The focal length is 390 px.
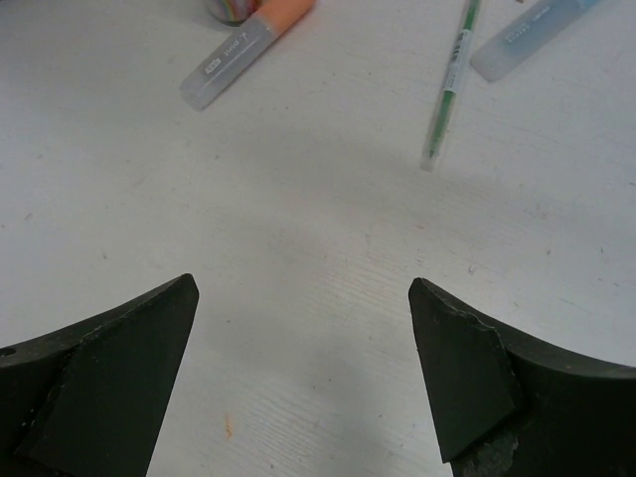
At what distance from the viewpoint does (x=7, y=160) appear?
0.919 ft

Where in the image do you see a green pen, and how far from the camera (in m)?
(449,84), 0.254 m

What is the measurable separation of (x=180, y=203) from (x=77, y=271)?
82 millimetres

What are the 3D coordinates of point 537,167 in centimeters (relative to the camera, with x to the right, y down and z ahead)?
(13.8, -4.9, 24.4)

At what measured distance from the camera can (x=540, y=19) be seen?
25.1 cm

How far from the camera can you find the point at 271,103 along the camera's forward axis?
10.64 inches

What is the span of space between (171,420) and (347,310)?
0.408 ft

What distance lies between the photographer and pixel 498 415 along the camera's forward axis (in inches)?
3.09

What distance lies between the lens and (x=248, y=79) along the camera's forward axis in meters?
0.276

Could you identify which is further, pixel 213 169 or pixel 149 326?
pixel 213 169

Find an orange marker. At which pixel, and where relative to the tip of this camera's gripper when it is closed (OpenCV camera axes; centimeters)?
(243, 50), offset (-4.5, -15.0, 11.6)

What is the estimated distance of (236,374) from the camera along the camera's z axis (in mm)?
233

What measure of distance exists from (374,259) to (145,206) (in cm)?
15.7

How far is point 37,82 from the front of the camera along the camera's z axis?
29.3 centimetres

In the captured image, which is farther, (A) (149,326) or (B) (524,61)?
(B) (524,61)

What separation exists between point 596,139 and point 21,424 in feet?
0.999

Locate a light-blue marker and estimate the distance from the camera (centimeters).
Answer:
(532, 30), 25.1 centimeters

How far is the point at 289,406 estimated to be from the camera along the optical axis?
227 millimetres

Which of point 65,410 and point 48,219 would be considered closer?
point 65,410

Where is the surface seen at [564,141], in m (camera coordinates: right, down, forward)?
(0.157, -0.066, 0.246)
